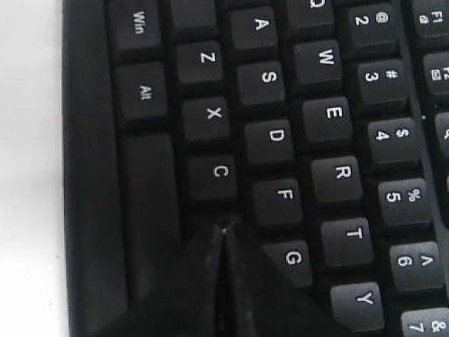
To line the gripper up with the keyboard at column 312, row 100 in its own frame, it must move 0.041 metres up.
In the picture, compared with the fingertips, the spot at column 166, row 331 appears lower.
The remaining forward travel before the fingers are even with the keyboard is 0.037 metres.
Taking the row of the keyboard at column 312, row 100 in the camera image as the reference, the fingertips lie below it.
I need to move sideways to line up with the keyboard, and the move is 0.029 metres right.
